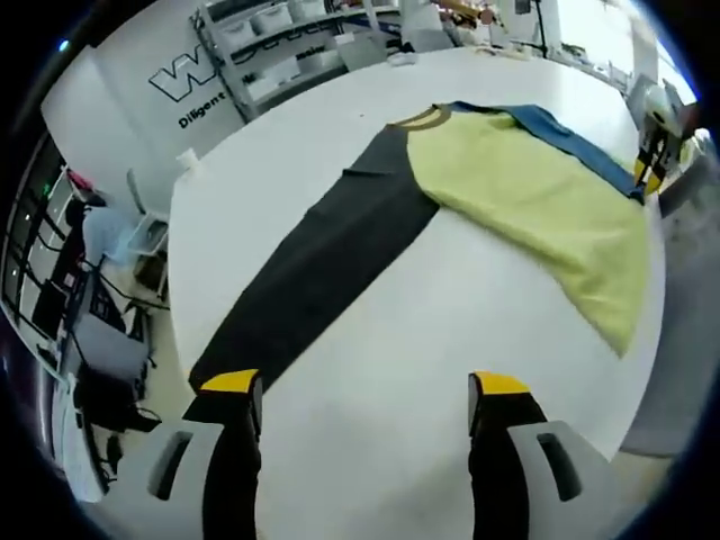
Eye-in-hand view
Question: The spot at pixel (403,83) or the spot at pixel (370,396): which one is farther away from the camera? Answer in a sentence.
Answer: Between the spot at pixel (370,396) and the spot at pixel (403,83), the one that lies farther from the camera is the spot at pixel (403,83).

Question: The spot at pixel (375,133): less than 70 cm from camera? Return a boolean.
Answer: True

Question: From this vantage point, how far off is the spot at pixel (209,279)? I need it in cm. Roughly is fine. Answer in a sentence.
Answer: Along the camera's viewing axis, the spot at pixel (209,279) is 27 cm out.

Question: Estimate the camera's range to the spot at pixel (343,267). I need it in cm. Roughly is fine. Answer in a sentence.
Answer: Relative to the camera, the spot at pixel (343,267) sits at a depth of 22 cm.

